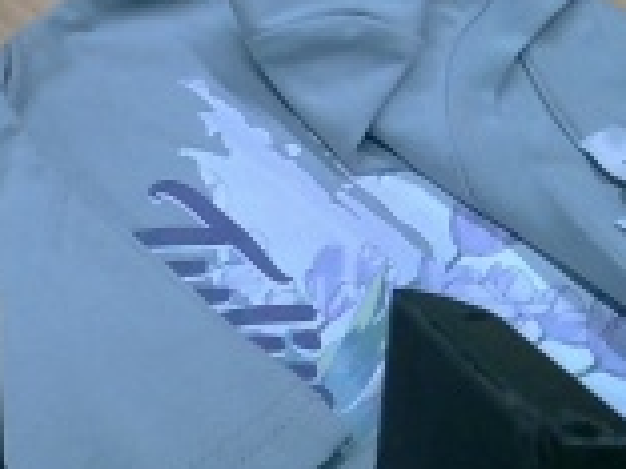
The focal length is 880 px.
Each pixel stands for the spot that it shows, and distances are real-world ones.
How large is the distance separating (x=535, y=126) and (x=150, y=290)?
0.398ft

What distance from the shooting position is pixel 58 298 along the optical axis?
0.721 feet

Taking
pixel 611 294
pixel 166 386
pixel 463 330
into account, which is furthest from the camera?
pixel 611 294

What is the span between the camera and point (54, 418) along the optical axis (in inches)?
7.86

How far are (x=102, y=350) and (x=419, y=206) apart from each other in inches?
3.85

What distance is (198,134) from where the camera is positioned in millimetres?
258

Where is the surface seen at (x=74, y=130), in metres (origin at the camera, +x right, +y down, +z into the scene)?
(-0.070, -0.031, 0.253)

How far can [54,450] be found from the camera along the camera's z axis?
0.641 ft

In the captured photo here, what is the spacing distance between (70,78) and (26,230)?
0.191ft

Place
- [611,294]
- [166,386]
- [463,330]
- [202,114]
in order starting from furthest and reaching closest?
[202,114] → [611,294] → [166,386] → [463,330]

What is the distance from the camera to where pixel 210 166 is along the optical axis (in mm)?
252

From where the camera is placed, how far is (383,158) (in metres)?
0.261

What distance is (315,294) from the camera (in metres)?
0.232

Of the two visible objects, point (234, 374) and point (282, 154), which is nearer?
point (234, 374)

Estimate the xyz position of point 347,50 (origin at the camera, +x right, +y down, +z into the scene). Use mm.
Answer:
(8, -52, 259)

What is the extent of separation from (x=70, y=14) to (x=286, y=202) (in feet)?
0.314

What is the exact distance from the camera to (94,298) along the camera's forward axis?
22.1 centimetres

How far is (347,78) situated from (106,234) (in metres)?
0.082

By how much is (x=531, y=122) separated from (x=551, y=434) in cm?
20.6

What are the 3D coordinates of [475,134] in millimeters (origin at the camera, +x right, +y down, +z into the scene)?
(43, -27, 261)

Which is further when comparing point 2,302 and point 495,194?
point 495,194

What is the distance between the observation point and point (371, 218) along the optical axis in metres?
0.250

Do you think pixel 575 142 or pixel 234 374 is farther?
pixel 575 142
